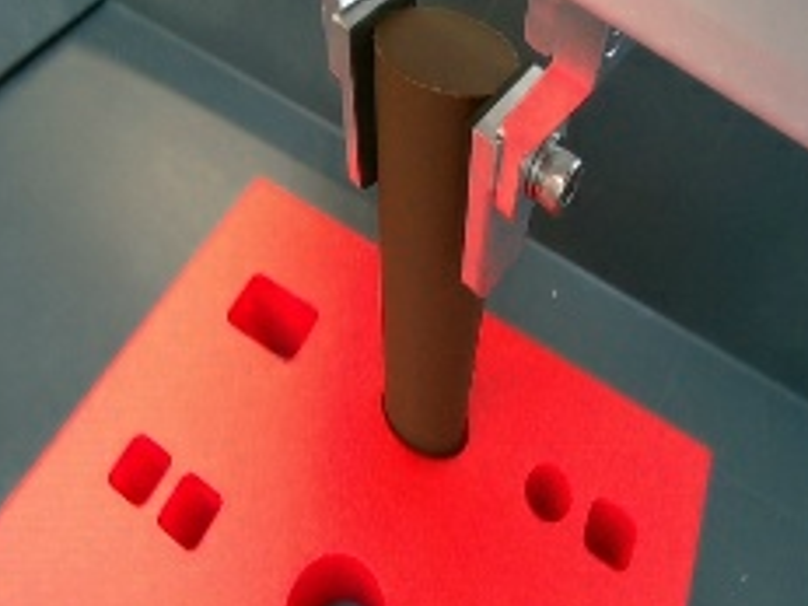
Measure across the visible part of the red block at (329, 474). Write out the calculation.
True size ≈ 26.2 cm
Endpoints: (29, 474), (704, 474)
Size in the image = 704 - 29 = 675 px
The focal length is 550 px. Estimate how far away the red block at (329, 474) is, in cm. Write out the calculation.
Depth = focal length * true size / size in the image = 550 * 26.2 / 675 = 21.3 cm
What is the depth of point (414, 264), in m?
0.154
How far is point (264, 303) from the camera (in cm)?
25.9
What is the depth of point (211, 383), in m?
0.224
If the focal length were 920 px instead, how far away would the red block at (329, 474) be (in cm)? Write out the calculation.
Depth = focal length * true size / size in the image = 920 * 26.2 / 675 = 35.7 cm
